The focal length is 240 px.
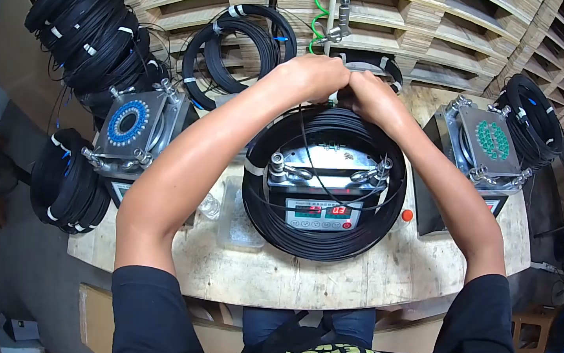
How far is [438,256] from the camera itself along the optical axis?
1.861 ft

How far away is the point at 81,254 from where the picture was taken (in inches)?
23.33

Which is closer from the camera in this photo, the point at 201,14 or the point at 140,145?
the point at 140,145

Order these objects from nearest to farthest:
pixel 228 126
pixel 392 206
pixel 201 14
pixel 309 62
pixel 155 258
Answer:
pixel 155 258
pixel 228 126
pixel 309 62
pixel 392 206
pixel 201 14

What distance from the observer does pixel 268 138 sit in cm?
39.8

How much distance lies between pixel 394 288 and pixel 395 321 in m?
0.580

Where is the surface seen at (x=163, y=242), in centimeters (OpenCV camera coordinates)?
(-12.5, 7.1, 22.7)

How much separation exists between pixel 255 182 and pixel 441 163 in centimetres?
29.9

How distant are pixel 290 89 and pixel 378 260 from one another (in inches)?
20.41

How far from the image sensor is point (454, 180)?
0.275 meters

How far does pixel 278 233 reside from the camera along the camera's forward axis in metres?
0.473

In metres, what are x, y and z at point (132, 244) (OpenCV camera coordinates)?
(-0.149, 0.070, 0.199)

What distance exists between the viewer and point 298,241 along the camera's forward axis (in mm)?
483

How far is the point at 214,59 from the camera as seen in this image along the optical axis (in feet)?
2.480

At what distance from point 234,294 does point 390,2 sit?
1.105 metres

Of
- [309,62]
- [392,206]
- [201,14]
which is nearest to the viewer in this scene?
[309,62]

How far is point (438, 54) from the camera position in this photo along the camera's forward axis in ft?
2.460

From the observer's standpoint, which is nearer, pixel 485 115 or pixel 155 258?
pixel 155 258

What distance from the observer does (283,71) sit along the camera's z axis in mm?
267

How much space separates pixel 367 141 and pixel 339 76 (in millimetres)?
114

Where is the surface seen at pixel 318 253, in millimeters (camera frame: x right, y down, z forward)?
(76, 162, 486)

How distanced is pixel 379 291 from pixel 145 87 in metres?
0.940

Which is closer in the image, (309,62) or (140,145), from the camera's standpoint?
(309,62)
